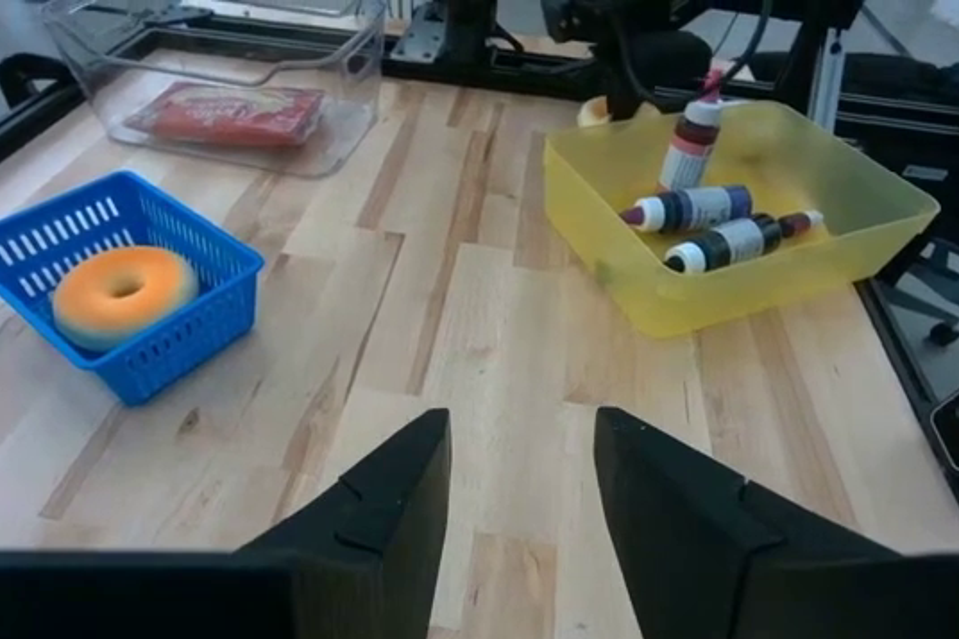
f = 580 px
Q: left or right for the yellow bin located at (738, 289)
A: To center on the yellow bin located at (738, 289), the arm must translate right.
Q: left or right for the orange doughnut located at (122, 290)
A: To center on the orange doughnut located at (122, 290), the arm must translate left.
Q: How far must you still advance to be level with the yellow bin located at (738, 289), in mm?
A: In the pointing direction, the distance still to close between the jaws and the yellow bin located at (738, 289) is 286 millimetres.
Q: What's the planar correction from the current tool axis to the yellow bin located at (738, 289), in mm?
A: The in-plane displacement from the gripper axis to the yellow bin located at (738, 289) amounts to 171 millimetres to the right and 56 millimetres down.
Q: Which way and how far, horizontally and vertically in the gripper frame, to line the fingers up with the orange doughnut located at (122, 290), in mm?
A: To line the gripper up with the orange doughnut located at (122, 290) in its own frame, it should move 231 millimetres to the left and 46 millimetres down.
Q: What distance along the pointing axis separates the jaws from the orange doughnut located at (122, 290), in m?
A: Counting only the direction the gripper points, the orange doughnut located at (122, 290) is ahead of the jaw tips by 0.248 metres.
